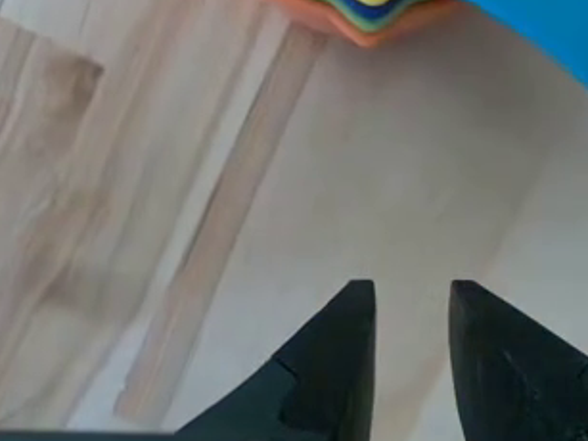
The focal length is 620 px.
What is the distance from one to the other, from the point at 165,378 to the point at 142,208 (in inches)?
2.12

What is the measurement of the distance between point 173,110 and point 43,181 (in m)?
0.045

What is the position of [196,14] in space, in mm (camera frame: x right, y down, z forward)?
(-29, -61, 187)

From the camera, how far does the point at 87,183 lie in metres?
0.196

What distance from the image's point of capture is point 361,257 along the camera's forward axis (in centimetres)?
19.2

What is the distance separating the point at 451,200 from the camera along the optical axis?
0.187m

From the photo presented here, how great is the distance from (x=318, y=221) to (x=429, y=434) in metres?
0.077

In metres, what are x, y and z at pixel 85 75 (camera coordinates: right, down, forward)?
(-0.062, -0.043, 0.192)

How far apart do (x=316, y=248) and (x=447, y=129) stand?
54mm

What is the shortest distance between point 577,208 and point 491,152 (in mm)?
32

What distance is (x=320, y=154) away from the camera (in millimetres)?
189

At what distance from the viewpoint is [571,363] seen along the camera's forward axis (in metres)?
0.072

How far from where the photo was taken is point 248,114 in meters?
0.189

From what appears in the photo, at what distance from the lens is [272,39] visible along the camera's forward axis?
0.186 meters

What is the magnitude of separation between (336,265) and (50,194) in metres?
0.089

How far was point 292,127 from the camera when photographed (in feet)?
0.619

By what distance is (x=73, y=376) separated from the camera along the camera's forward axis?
203mm

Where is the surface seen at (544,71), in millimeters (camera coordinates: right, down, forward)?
(76, -45, 181)
